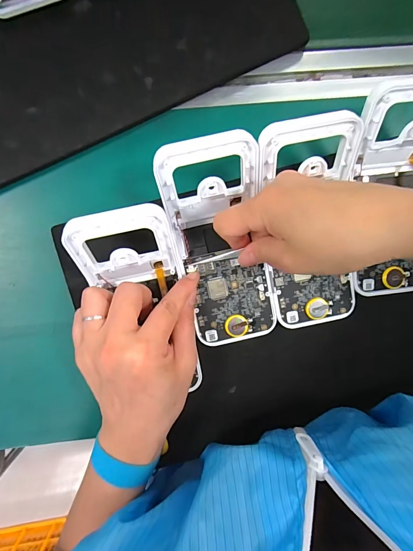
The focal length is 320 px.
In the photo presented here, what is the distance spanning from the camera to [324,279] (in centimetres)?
29.0

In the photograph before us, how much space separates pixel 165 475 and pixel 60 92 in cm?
36.1

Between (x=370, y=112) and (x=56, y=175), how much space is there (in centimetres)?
25.8

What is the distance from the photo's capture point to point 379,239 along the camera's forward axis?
17.8cm

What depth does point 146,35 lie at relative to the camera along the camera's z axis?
0.264m

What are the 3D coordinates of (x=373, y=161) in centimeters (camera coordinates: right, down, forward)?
(14.3, -9.8, 27.5)

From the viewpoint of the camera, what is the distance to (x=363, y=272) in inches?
11.45

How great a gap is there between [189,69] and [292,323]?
23.7cm

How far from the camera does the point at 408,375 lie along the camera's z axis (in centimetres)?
33.3

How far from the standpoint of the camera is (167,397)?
0.236 m

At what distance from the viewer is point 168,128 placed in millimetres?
285

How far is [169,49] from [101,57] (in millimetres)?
56

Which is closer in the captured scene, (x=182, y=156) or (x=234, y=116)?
(x=182, y=156)

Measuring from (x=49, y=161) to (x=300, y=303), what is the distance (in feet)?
0.819

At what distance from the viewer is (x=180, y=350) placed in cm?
25.3

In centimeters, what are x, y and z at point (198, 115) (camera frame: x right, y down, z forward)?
(-0.7, -14.2, 28.6)

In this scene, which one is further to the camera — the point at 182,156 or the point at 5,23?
the point at 5,23

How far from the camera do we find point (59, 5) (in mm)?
261

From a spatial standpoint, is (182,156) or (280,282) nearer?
(182,156)

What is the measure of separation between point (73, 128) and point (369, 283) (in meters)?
0.291

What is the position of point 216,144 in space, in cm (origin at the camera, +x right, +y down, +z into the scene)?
(0.7, -9.4, 23.0)
